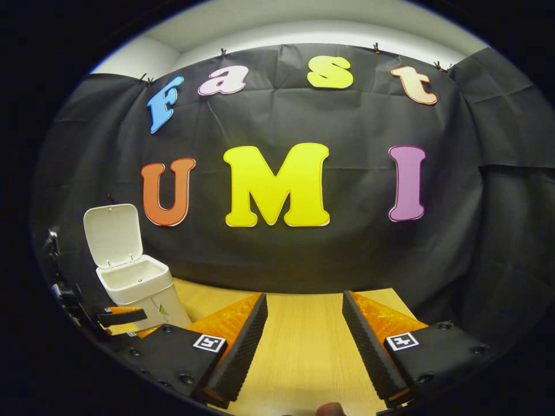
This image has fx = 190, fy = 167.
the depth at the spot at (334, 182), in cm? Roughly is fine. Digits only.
59
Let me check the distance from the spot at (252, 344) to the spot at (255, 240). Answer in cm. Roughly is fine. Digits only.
56
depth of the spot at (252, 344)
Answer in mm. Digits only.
86
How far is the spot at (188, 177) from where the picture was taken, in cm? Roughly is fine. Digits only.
65
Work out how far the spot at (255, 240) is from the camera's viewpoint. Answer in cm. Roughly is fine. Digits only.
65
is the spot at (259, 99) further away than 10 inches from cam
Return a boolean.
True
